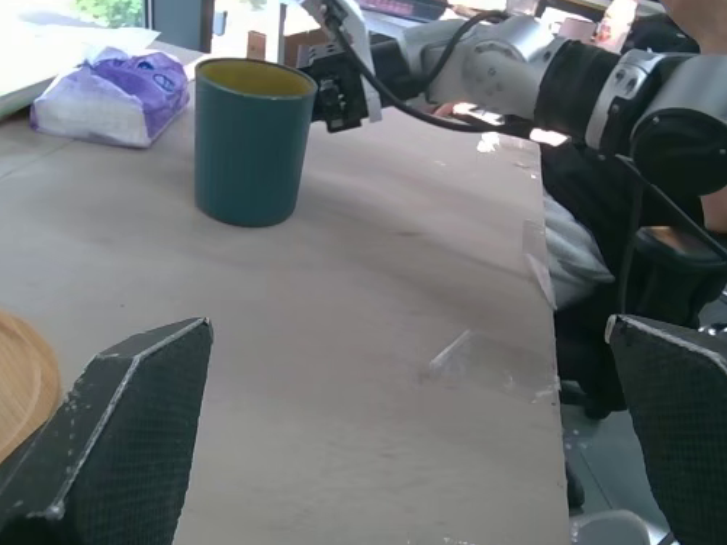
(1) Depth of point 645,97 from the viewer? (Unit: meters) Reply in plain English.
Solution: Its depth is about 0.356 m.
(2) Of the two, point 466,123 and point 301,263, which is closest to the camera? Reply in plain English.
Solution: That's point 301,263.
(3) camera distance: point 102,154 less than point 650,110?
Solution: No
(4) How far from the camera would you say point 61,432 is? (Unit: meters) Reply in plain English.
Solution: It's about 0.062 m away.
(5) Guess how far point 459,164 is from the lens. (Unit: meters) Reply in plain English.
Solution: I'd estimate 0.583 m.
